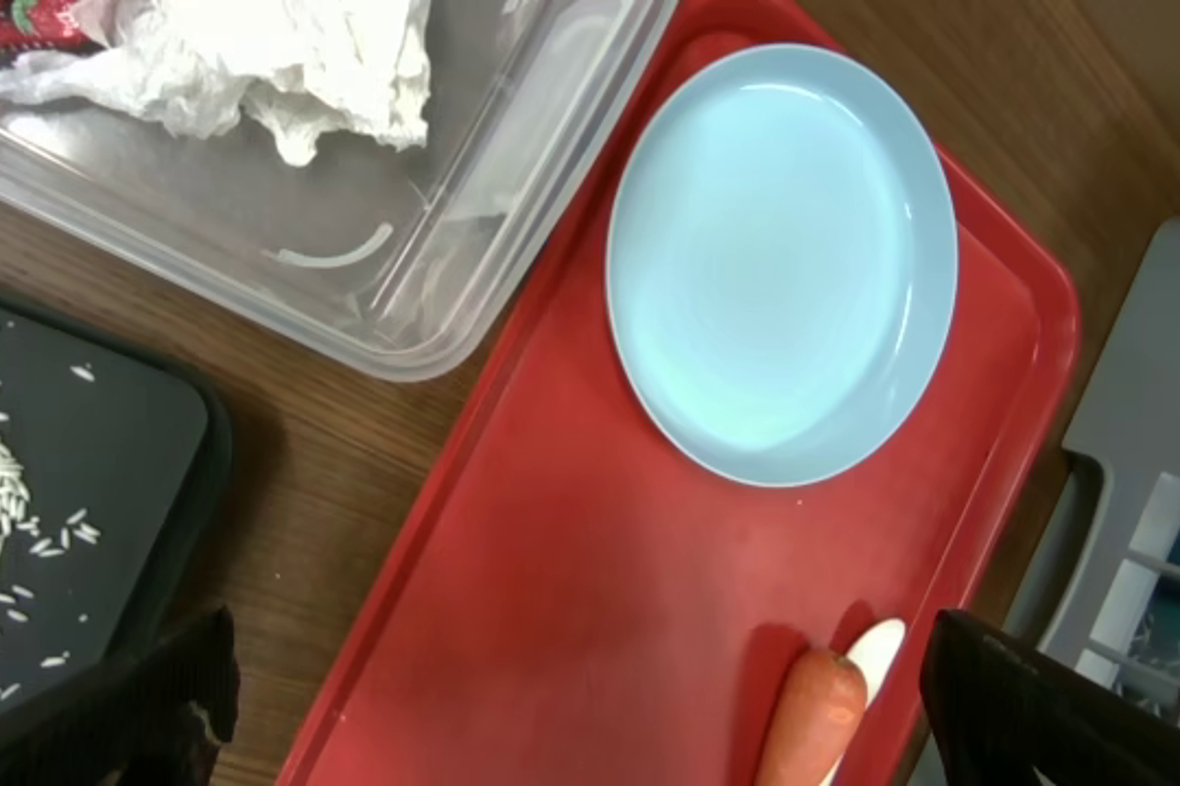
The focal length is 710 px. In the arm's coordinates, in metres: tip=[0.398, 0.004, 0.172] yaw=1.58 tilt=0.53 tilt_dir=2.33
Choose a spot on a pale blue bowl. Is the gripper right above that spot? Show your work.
Pale blue bowl: pixel (785, 230)
Going straight down, the gripper lands at: (386, 436)
Offset right in the picture ≈ 0.174 m
Offset up in the picture ≈ 0.085 m
Picture right, in the arm's axes = (cos(yaw), sin(yaw)) = (cos(1.58), sin(1.58)) = (-0.009, 1.000)
Picture up, in the arm's axes = (-sin(yaw), cos(yaw)) = (-1.000, -0.009)
Move = offset right * picture right + offset up * picture up = 0.174 * (-0.009, 1.000) + 0.085 * (-1.000, -0.009) = (-0.087, 0.173) m
Goal = tip + move = (0.398, 0.004) + (-0.087, 0.173) = (0.311, 0.177) m
Distance to move = sqrt((-0.087)^2 + 0.173^2) = 0.194 m
Lined up (within 0.02 m)? 0.194 >= 0.02, so no
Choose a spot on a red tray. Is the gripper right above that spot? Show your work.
Red tray: pixel (610, 588)
Going straight down, the gripper lands at: (386, 436)
Offset right in the picture ≈ 0.092 m
Offset up in the picture ≈ -0.071 m
Picture right, in the arm's axes = (cos(yaw), sin(yaw)) = (cos(1.58), sin(1.58)) = (-0.009, 1.000)
Picture up, in the arm's axes = (-sin(yaw), cos(yaw)) = (-1.000, -0.009)
Move = offset right * picture right + offset up * picture up = 0.092 * (-0.009, 1.000) + (-0.071) * (-1.000, -0.009) = (0.070, 0.093) m
Goal = tip + move = (0.398, 0.004) + (0.070, 0.093) = (0.468, 0.097) m
Distance to move = sqrt(0.070^2 + 0.093^2) = 0.116 m
Lined up (within 0.02 m)? 0.116 >= 0.02, so no
